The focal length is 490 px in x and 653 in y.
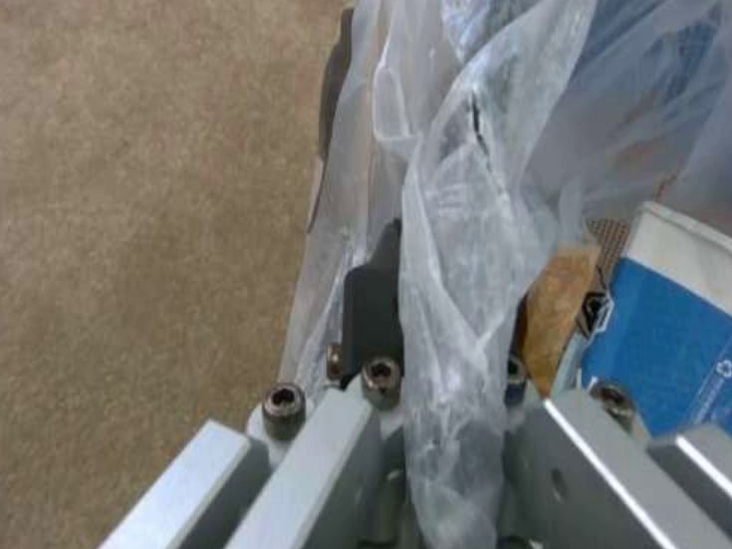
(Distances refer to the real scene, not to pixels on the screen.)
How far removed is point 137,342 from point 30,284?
9.3 centimetres

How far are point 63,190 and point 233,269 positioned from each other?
159 millimetres

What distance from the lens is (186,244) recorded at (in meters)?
0.43

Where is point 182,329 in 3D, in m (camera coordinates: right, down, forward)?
(-0.148, 0.033, 0.398)

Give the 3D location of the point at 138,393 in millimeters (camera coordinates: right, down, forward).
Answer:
(-171, 67, 370)

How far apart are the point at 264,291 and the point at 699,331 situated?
31.9 centimetres

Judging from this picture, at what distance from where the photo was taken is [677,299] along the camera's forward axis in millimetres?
212

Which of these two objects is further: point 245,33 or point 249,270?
point 245,33

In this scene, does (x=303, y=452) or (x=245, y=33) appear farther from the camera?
(x=245, y=33)

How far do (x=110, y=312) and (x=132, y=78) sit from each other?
0.21 m

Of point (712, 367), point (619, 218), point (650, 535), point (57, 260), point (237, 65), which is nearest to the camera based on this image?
point (650, 535)

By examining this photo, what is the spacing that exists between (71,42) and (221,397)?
0.34m

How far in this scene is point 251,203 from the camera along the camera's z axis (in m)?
0.46

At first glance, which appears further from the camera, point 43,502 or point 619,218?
point 43,502

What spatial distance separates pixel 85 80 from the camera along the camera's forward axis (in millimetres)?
483

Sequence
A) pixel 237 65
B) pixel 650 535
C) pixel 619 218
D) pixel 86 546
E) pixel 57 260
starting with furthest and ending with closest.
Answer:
pixel 237 65 > pixel 57 260 > pixel 86 546 > pixel 619 218 > pixel 650 535

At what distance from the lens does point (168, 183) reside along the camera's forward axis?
0.45m

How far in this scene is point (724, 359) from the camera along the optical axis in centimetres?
19.8

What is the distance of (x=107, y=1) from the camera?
0.53 m

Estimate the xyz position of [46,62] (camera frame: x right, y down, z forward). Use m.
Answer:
(-0.319, -0.159, 0.482)

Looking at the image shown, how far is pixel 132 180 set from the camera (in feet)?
1.46

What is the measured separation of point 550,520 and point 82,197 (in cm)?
44.9

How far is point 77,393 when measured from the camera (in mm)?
360
